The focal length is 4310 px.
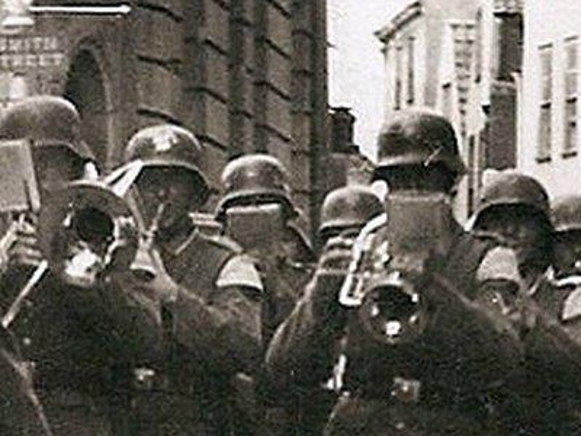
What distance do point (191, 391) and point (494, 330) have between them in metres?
2.12

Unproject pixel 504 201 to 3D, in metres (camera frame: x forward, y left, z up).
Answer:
(15.40, -0.77, 0.06)

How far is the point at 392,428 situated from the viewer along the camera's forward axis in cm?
1413

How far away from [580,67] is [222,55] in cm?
3296

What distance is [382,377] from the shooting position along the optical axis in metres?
14.2

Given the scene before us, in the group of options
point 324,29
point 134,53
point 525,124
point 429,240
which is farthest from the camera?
point 525,124

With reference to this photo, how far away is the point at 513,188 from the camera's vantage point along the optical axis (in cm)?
1540

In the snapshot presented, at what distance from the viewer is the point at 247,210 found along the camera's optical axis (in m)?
17.7

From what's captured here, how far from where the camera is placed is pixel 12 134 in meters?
14.7

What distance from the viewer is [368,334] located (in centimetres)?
1399

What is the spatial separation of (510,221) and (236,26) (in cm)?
2515

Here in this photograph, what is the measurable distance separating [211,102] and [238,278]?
69.5ft

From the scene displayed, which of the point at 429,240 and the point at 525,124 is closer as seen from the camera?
the point at 429,240

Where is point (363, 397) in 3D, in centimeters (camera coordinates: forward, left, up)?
(1429, -24, -60)

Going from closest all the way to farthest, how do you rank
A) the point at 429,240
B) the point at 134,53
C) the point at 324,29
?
the point at 429,240
the point at 134,53
the point at 324,29

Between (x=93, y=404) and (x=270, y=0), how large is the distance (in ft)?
94.8

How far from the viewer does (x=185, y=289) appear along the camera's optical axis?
1533 cm

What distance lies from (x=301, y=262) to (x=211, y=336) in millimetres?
3202

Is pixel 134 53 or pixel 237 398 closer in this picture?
pixel 237 398

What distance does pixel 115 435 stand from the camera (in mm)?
14880

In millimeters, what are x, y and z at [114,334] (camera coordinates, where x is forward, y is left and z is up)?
(14392, 590, -391)

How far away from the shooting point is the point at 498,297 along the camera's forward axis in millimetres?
14041

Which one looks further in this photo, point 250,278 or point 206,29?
point 206,29
